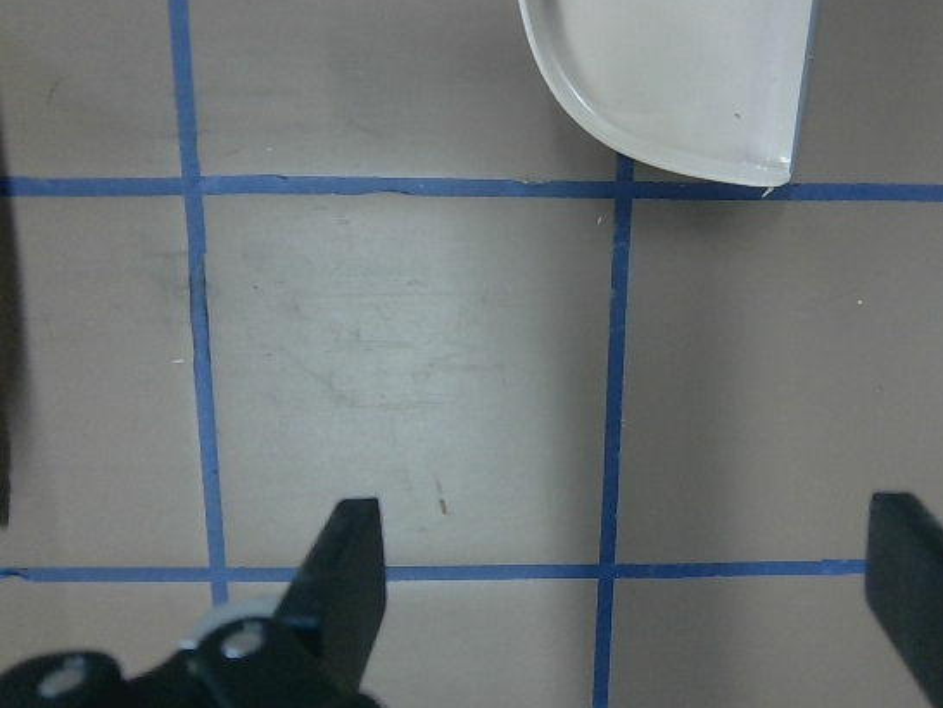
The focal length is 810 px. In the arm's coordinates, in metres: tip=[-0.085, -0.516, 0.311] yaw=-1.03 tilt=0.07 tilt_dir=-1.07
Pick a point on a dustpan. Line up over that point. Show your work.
Dustpan: at (691, 35)
Spot straight below the gripper: (561, 261)
Gap right in the image ~ 0.073 m
Gap up in the image ~ 0.123 m
Image right, in the arm's axes = (cos(yaw), sin(yaw)) = (cos(-1.03), sin(-1.03)) = (0.515, -0.857)
Image up, in the arm's axes = (-sin(yaw), cos(yaw)) = (0.857, 0.515)
Move = gap right * image right + gap up * image up = 0.073 * (0.515, -0.857) + 0.123 * (0.857, 0.515) = (0.143, 0.001) m
New position = tip + move = (-0.085, -0.516) + (0.143, 0.001) = (0.058, -0.515) m
Distance to move = sqrt(0.143**2 + 0.001**2) = 0.143 m
Lined up before the move (within 0.02 m)? 0.143 >= 0.02, so no
